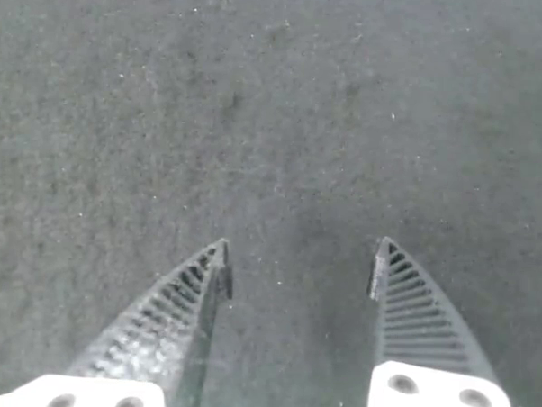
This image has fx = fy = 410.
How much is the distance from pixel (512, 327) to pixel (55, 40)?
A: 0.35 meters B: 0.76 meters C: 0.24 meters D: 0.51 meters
C

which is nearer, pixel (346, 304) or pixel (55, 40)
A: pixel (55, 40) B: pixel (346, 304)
B

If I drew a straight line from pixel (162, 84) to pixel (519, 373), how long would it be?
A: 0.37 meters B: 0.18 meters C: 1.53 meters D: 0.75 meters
B

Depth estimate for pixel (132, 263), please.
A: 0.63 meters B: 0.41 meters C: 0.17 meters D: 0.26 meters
C

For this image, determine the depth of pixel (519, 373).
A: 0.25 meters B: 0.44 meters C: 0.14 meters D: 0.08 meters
C

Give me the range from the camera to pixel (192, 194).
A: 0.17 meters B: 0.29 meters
A

